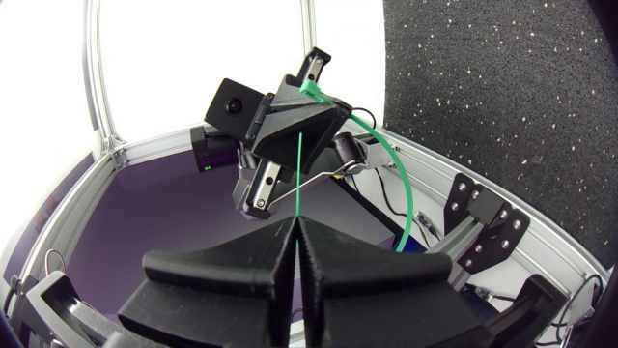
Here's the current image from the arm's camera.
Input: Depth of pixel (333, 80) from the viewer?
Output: about 25.6 inches
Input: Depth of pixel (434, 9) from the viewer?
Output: about 10.1 inches
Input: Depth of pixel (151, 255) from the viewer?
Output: about 1.5 inches
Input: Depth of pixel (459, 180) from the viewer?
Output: about 11.4 inches
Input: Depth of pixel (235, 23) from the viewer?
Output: about 23.4 inches
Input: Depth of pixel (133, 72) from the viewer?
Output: about 20.3 inches
